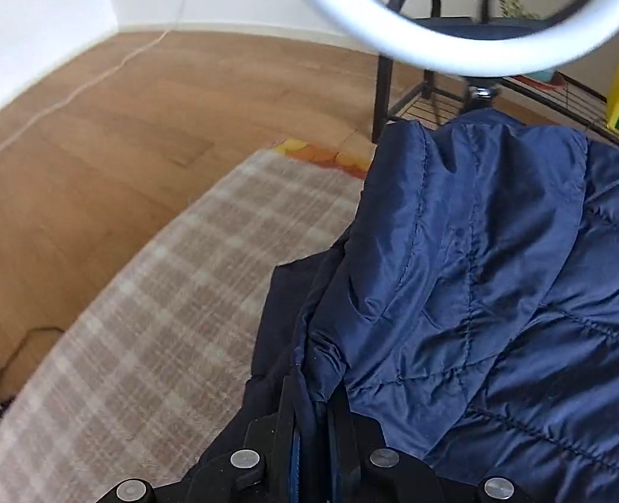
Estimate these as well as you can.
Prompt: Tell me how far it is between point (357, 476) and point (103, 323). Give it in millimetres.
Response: They're about 237 millimetres apart.

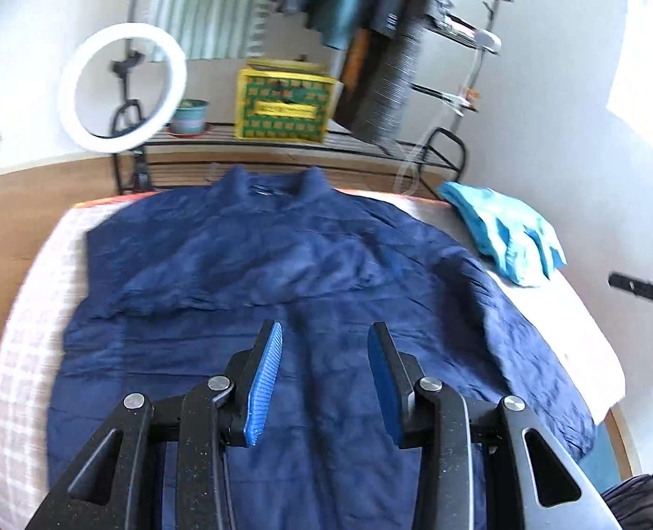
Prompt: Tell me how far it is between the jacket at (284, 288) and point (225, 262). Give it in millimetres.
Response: They're about 92 millimetres apart.

